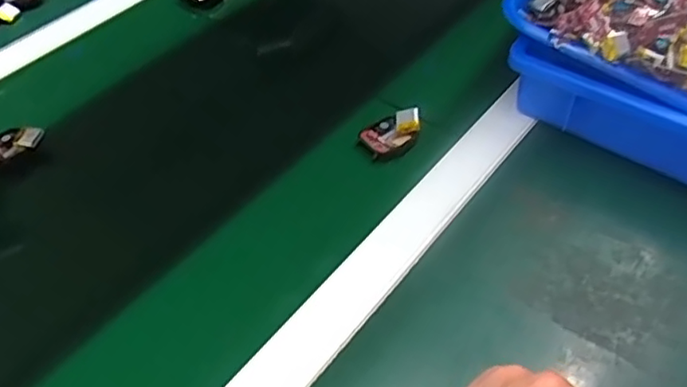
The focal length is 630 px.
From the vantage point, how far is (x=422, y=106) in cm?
55.8

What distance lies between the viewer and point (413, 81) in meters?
0.58

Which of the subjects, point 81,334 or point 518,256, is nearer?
point 518,256

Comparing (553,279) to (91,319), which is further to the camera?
(91,319)

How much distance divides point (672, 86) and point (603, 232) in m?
0.11

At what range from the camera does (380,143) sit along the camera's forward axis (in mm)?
527

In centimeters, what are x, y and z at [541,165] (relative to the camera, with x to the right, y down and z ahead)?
(16.2, -2.3, 51.0)

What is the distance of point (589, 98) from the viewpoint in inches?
18.57

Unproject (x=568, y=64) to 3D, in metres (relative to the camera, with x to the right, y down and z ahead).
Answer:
(0.169, -0.097, 0.470)

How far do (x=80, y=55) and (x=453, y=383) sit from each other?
21.94 inches

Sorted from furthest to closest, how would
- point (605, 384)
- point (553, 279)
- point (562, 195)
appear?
1. point (562, 195)
2. point (553, 279)
3. point (605, 384)

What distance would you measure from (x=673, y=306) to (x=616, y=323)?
40 mm

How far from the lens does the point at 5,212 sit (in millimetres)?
1047

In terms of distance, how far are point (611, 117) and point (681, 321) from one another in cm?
15.6

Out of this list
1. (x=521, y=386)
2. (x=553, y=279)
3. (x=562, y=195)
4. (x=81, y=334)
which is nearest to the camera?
(x=521, y=386)

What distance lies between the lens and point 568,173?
1.667ft

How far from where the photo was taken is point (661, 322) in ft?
1.33

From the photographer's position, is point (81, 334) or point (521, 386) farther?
point (81, 334)

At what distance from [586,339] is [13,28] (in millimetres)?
643

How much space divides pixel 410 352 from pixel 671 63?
28.2cm

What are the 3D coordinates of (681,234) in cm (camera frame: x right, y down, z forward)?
(24.9, 3.0, 46.1)

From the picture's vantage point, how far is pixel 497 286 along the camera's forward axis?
0.42m

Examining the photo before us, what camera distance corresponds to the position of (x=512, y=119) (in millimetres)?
555
